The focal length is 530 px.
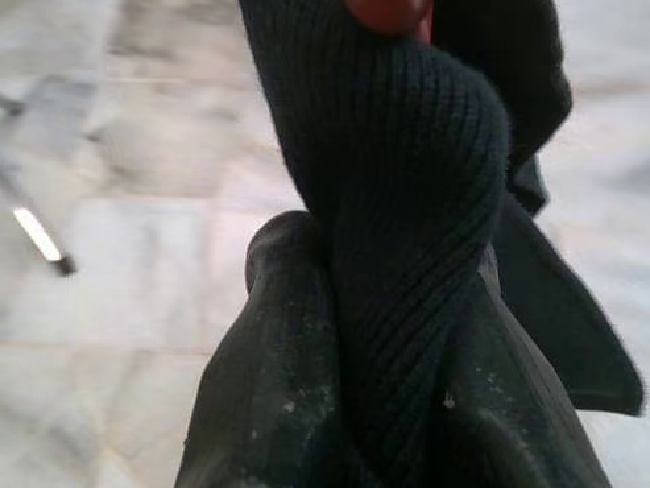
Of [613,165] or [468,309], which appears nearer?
[468,309]

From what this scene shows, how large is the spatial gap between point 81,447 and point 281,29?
83.6cm

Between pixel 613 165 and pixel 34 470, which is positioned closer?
pixel 34 470

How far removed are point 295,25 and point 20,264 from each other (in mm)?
976

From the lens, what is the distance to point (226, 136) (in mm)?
996

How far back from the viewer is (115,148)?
3.280 ft

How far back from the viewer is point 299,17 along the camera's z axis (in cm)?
5.9

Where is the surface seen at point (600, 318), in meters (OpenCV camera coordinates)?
(0.065, 0.018, 0.126)

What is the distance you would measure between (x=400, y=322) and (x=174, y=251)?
0.865m

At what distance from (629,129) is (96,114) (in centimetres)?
101.5

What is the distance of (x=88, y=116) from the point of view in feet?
3.444

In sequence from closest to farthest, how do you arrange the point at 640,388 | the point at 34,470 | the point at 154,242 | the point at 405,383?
the point at 405,383 < the point at 640,388 < the point at 34,470 < the point at 154,242

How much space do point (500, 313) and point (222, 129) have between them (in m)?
0.995

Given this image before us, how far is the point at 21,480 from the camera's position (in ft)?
2.449

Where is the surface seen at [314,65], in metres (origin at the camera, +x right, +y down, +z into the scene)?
(-0.001, -0.020, 0.060)

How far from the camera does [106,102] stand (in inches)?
42.05

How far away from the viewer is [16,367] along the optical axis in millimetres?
814

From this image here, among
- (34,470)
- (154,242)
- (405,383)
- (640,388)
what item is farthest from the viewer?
(154,242)

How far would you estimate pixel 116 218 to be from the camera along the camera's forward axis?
0.920 metres

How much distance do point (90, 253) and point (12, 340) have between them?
0.580 feet

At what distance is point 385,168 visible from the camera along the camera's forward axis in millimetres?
60

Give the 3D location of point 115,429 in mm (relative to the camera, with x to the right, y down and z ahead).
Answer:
(-302, 266, 764)
